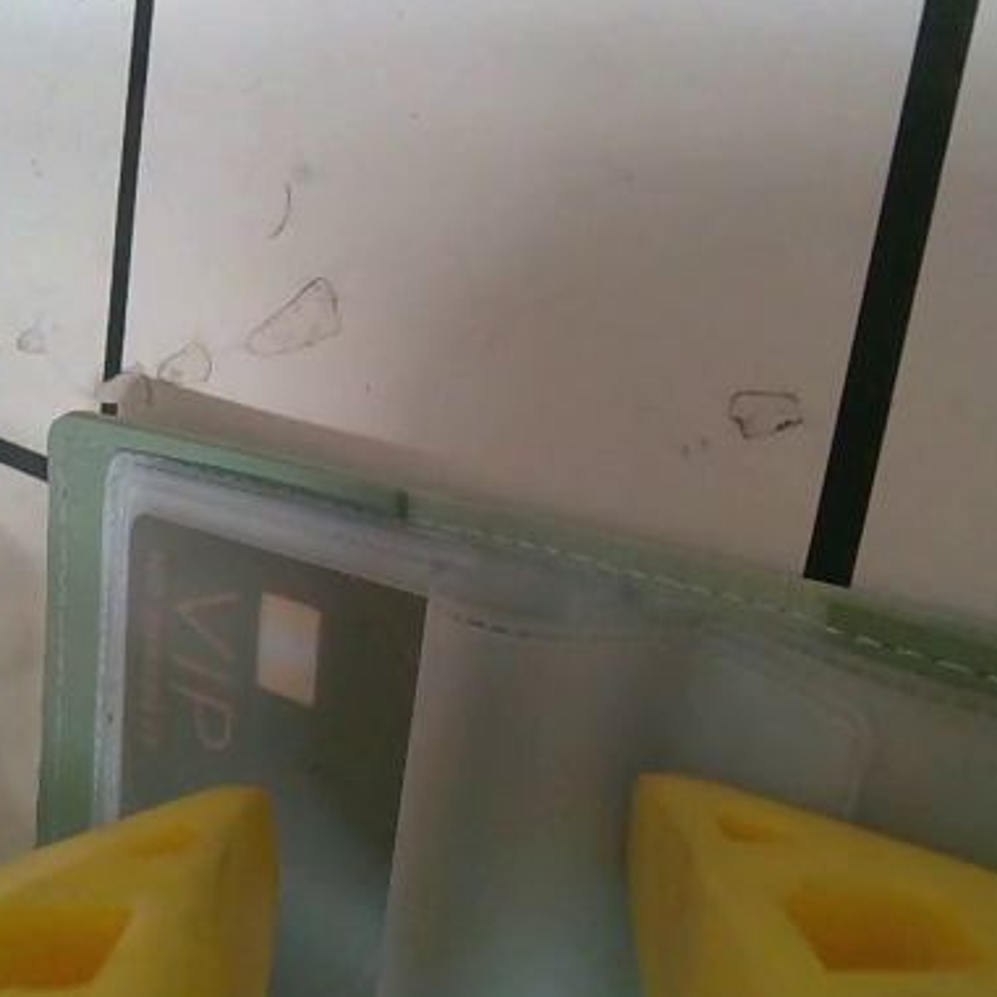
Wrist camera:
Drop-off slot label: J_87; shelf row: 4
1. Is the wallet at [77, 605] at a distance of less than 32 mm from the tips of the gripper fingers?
no
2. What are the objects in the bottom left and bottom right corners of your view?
They are the two yellow fingers of my gripper.
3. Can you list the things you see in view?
Green card holder, VIP card, yellow gripper fingers, white surface with black lines
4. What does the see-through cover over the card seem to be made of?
It seems to be made of clear, flexible plastic.
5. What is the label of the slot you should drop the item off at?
J_87
